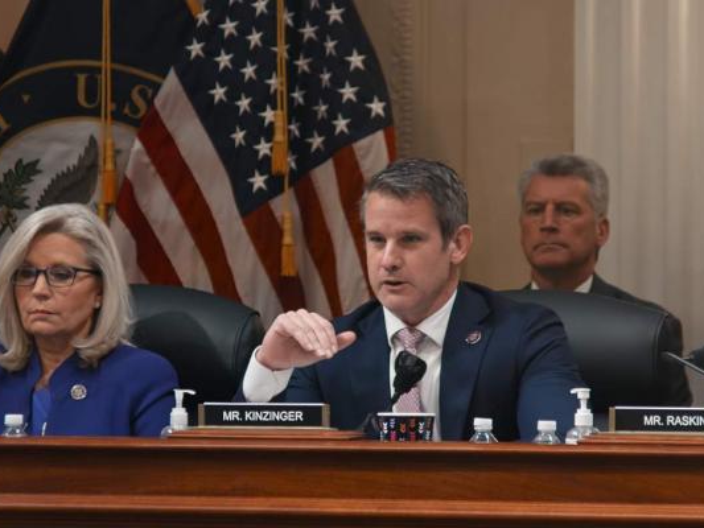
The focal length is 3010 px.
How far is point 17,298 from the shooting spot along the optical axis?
22.3ft

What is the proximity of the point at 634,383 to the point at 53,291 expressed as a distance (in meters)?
1.32

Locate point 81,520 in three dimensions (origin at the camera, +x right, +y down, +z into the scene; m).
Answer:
(-0.37, 0.35, 4.14)

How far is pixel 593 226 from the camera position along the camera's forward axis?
30.0 feet

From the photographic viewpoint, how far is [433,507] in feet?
13.3

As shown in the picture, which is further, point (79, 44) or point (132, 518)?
point (79, 44)

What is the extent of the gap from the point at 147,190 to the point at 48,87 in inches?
26.0

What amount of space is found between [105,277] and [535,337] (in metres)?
1.07

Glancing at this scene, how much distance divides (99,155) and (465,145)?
1324mm

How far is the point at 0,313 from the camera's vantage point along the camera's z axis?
680 centimetres

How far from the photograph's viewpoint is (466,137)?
10514 millimetres

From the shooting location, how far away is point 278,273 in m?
9.76

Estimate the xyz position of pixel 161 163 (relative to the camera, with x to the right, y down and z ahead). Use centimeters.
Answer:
(-61, -32, 970)

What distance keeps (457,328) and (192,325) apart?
2.52 ft

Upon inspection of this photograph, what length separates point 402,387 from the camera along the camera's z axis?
5598 mm

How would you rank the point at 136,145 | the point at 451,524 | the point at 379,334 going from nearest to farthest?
the point at 451,524, the point at 379,334, the point at 136,145

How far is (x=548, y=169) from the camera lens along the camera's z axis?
9.17 meters

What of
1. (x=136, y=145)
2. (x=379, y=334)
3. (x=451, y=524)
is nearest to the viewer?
(x=451, y=524)

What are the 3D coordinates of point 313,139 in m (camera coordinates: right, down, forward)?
(-0.13, -0.41, 9.84)

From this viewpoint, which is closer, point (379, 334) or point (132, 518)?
point (132, 518)

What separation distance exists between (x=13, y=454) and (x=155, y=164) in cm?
546

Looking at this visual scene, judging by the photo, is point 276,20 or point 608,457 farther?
point 276,20

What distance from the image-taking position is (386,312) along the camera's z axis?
260 inches
